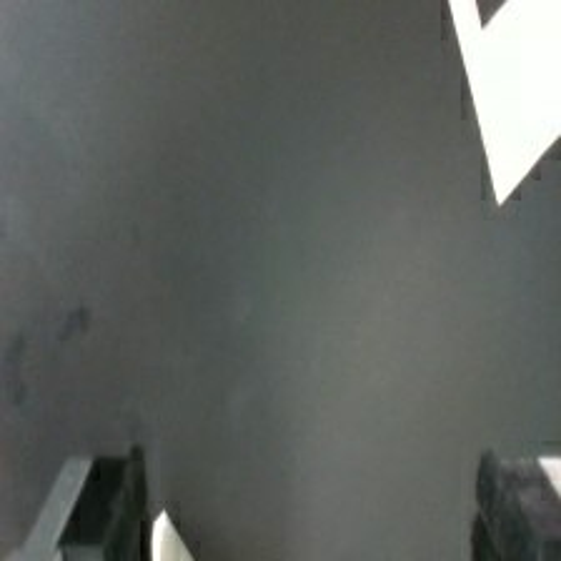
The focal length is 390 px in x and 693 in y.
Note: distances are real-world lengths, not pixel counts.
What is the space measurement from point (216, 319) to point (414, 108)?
110 millimetres

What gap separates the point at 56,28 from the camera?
6.08 inches

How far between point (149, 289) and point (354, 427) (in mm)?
115

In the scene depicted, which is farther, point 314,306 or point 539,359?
point 539,359

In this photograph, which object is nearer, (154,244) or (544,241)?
(154,244)

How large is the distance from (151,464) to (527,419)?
0.215m

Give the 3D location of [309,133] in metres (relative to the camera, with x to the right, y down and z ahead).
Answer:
(0.011, -0.037, 0.180)

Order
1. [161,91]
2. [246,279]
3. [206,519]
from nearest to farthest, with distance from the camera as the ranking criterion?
[161,91] → [246,279] → [206,519]

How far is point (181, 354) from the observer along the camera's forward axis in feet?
0.623

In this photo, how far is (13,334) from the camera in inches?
6.84

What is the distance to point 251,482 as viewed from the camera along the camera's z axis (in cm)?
21.1

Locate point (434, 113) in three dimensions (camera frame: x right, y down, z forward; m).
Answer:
(0.072, -0.044, 0.190)

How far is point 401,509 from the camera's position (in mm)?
233

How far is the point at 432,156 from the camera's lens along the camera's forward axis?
0.194 m

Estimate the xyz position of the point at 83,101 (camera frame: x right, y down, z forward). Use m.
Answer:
(-0.081, -0.040, 0.161)

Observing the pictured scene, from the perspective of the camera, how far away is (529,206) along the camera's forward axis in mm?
209

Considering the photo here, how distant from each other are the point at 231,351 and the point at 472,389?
0.450ft

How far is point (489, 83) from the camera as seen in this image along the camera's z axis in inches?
7.56

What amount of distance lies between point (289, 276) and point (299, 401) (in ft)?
0.132

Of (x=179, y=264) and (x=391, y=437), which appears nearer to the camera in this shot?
(x=179, y=264)

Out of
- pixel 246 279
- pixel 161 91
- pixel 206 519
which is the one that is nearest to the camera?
pixel 161 91

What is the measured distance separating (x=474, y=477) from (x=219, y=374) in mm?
158

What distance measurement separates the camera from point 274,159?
0.589ft
